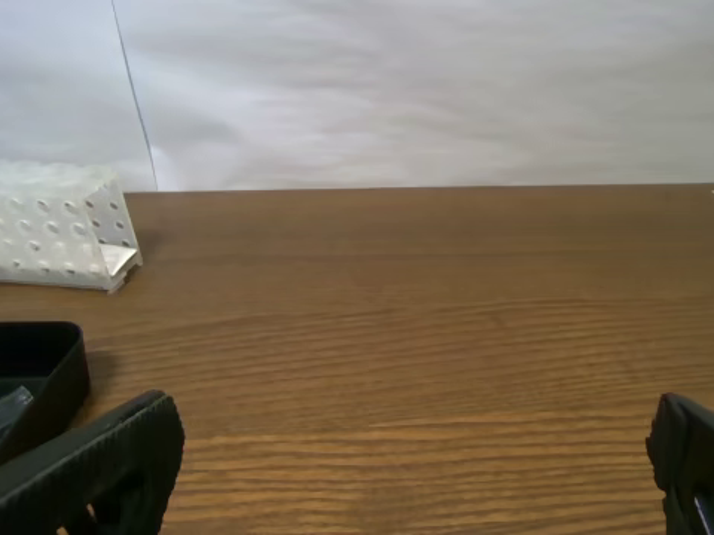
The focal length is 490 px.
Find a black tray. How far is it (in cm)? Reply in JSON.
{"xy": [2, 357], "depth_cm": 31.8}
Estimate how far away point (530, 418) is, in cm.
32.5
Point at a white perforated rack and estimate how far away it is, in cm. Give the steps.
Pixel: (34, 216)
Edge pixels: (37, 283), (44, 164)
Apparent size = √((44 - 37)² + (283 - 164)²) = 119 px
Real size ≈ 10.4 cm
Distance = focal length · real size / apparent size = 490 · 10.4 / 119 = 42.8 cm
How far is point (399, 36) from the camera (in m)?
0.545
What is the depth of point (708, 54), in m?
0.603
